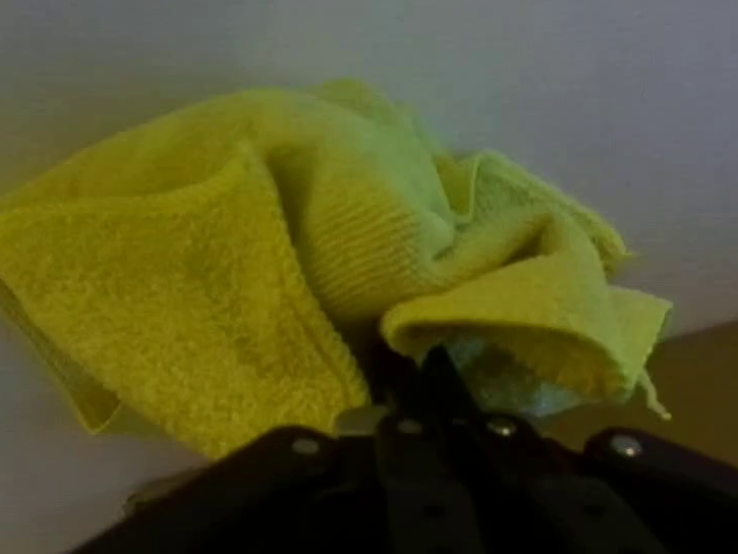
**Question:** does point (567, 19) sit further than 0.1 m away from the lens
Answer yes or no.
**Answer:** Yes

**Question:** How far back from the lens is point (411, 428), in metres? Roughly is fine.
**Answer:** 0.13

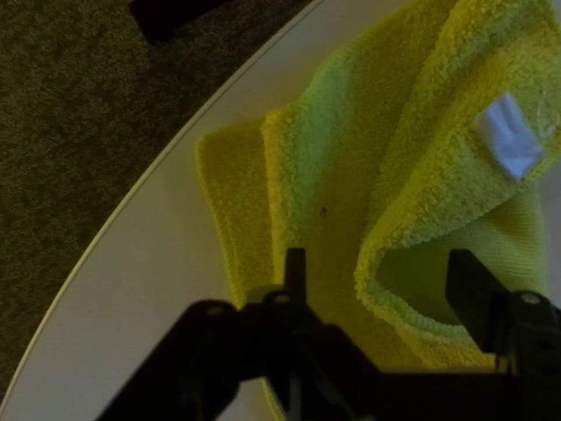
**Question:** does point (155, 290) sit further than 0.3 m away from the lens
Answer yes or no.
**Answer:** No

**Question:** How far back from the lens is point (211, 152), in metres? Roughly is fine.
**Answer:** 0.20

